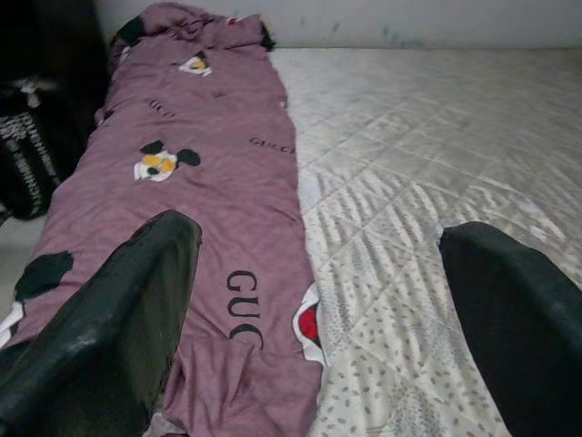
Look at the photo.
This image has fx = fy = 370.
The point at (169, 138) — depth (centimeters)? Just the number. 81.7
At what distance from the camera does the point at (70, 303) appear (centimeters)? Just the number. 6.1
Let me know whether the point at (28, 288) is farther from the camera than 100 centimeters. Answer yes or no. No
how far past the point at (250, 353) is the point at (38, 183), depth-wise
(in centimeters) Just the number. 74.0
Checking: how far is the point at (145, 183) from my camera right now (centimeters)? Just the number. 70.4
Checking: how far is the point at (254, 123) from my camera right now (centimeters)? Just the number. 87.5
